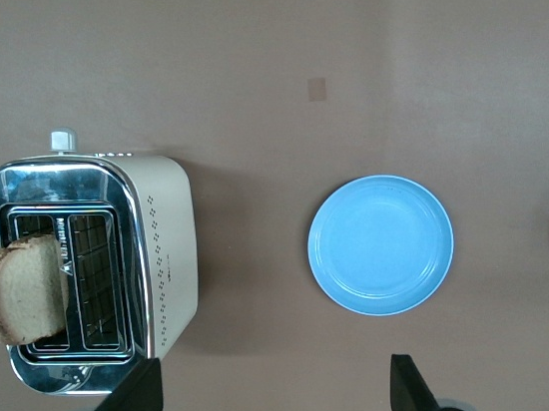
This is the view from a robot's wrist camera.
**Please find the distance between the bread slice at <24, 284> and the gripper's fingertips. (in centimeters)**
31.6 centimeters

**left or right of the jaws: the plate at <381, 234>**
right

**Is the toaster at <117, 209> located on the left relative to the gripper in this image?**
yes

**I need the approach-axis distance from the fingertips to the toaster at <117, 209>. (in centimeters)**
20.6 centimeters

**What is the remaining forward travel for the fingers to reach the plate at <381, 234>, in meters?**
0.380 meters

